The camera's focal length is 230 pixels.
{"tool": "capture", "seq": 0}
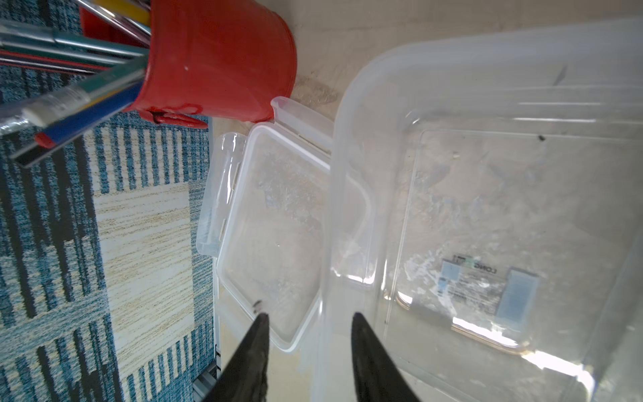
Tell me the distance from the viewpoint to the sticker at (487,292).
13.9 cm
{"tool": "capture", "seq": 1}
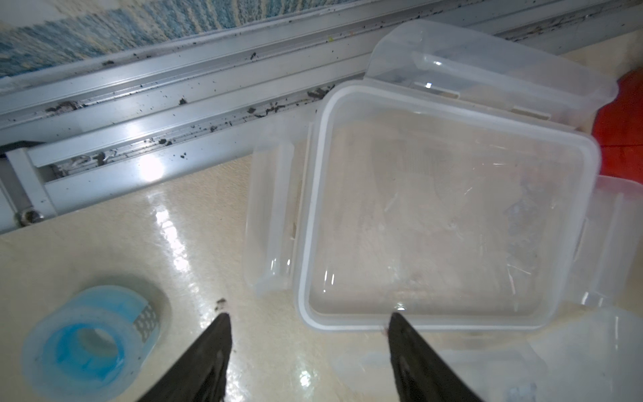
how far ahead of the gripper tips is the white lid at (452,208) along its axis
6.6 cm
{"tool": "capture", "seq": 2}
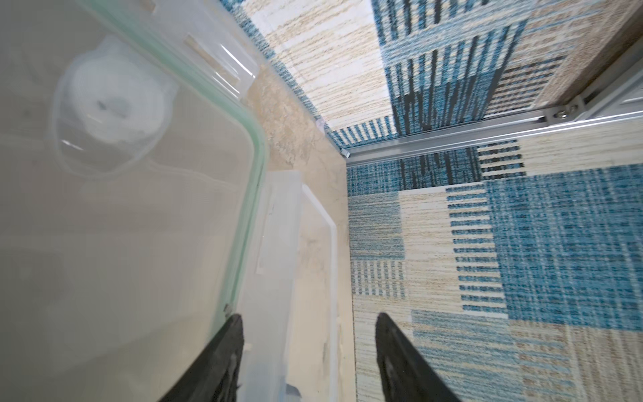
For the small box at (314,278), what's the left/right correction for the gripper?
0.3 cm to the right
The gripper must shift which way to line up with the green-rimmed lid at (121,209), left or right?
Left
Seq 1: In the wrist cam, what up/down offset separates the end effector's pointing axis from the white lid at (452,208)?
1.4 cm up
